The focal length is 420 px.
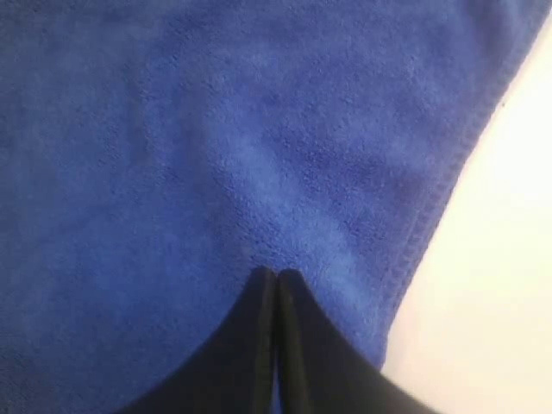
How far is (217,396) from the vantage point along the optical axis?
6.2 cm

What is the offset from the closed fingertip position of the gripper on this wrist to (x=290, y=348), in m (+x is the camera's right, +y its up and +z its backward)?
(0.003, 0.003, 0.042)

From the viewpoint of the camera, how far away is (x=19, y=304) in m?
0.16

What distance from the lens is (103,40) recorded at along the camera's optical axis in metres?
0.17

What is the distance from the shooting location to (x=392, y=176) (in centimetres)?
16.3

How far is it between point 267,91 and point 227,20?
0.110 feet

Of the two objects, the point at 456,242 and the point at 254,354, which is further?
the point at 456,242

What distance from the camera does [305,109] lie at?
0.543ft

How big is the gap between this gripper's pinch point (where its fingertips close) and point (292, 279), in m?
0.02

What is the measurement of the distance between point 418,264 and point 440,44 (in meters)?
0.09

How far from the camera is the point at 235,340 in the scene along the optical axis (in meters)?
0.08

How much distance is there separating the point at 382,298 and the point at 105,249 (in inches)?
4.10

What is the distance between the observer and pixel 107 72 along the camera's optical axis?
6.72 inches

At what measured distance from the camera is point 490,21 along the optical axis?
17.5 cm

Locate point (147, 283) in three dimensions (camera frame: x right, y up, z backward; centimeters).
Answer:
(-4.7, -3.5, -15.7)

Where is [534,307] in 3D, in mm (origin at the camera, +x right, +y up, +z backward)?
(98, -45, -162)

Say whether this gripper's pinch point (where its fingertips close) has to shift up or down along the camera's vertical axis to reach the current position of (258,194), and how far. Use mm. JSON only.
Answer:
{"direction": "up", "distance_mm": 30}

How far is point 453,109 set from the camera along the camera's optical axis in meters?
0.17

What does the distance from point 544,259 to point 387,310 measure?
0.07 m

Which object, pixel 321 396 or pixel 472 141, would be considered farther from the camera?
pixel 472 141

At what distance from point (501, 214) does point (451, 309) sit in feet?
0.14

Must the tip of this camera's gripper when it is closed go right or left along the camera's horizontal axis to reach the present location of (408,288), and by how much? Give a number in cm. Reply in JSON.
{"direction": "right", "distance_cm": 5.2}

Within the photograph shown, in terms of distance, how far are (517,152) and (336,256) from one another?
0.09 meters

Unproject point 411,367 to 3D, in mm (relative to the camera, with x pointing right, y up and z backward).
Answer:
(51, -67, -161)

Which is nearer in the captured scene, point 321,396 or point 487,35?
point 321,396
